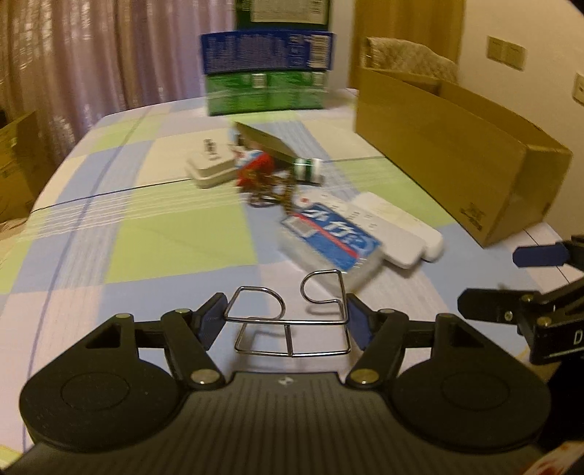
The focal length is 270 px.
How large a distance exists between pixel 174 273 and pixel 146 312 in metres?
0.045

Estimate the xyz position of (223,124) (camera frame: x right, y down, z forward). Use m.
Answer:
(-0.125, -0.215, 0.503)

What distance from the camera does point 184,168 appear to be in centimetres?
37.0

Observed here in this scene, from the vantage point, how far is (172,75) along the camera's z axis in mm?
1221

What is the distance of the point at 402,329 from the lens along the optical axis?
0.085 meters

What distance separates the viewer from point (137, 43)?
39.93 inches

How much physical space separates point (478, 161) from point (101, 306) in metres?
0.397

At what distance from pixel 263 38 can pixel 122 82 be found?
1.167 metres

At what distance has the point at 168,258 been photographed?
240mm

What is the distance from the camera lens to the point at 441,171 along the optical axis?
11.67 inches

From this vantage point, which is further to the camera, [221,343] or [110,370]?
[221,343]

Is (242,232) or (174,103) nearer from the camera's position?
(242,232)

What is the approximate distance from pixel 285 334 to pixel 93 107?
1686 mm

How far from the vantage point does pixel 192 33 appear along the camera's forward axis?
3.608ft

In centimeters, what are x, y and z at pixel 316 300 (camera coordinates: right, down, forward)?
(2.3, 5.3, 20.8)

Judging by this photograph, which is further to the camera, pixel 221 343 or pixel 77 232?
pixel 77 232

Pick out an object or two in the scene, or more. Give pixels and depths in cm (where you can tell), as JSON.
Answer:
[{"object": "white plug adapter", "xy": [210, 170], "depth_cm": 32.5}, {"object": "bent wire rack", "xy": [313, 321]}, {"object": "small green-and-white bottle", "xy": [310, 170], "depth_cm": 32.6}, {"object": "checked bedspread", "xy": [164, 238], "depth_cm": 26.1}, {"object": "chain", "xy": [284, 189]}, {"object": "blue-labelled plastic case", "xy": [331, 240], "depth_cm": 21.7}]

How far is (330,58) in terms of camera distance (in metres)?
0.501
